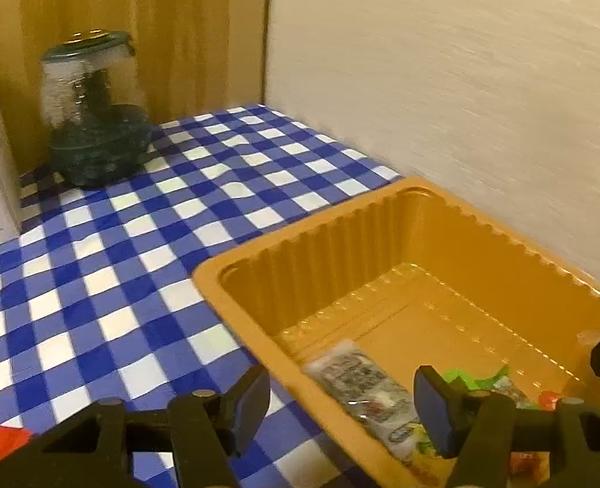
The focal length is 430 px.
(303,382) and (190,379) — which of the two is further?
(190,379)

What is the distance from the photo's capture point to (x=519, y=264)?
0.954ft

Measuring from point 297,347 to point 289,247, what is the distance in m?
0.069

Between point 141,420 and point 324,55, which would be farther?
point 324,55

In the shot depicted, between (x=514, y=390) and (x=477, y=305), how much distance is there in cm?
9.7

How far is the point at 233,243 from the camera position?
15.05 inches

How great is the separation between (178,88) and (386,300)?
1.440 feet

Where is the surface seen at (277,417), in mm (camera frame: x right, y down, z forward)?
(-15, 105, 247)

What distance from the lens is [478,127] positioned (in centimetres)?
39.3

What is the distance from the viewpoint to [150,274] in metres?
0.346

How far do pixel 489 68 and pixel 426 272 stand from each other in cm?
20.6

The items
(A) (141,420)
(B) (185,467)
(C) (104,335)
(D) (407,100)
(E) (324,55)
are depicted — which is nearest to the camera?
(B) (185,467)

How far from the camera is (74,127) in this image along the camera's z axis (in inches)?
15.59

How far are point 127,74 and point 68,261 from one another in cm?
20.6

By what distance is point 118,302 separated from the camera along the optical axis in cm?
32.1

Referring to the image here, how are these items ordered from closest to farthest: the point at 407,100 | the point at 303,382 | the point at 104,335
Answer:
the point at 303,382 < the point at 104,335 < the point at 407,100

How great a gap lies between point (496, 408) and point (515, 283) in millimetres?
242

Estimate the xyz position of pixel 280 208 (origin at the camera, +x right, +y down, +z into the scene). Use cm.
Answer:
(-2.0, -3.5, 43.0)

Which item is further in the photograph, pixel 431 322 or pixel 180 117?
pixel 180 117

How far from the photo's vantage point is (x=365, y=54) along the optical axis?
48.2 cm

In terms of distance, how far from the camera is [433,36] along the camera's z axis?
0.396 metres

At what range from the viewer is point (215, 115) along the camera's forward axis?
0.625 m

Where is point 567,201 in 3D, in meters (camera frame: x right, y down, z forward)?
(0.242, -0.042, 0.338)
